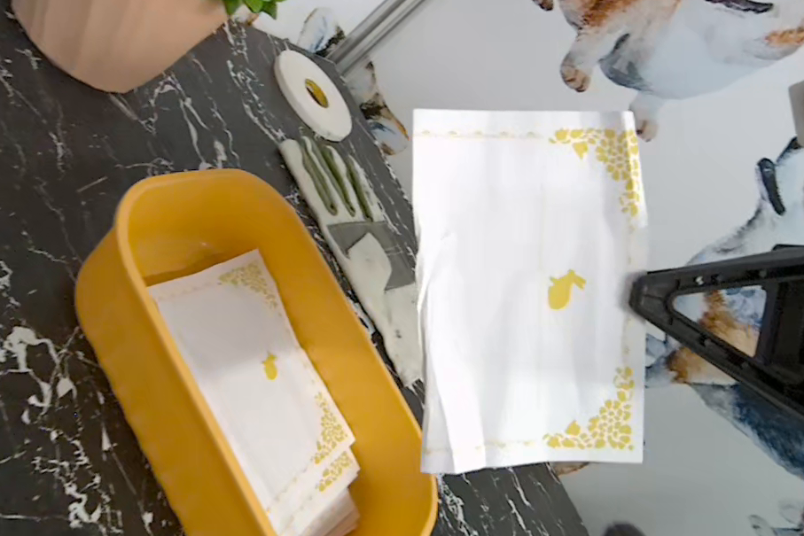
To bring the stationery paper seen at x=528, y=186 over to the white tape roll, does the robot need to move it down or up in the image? Up.
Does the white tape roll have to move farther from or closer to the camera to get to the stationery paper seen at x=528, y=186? Closer.
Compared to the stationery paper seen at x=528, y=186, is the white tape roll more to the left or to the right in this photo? Left.
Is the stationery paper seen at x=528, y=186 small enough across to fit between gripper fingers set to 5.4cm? Nope.
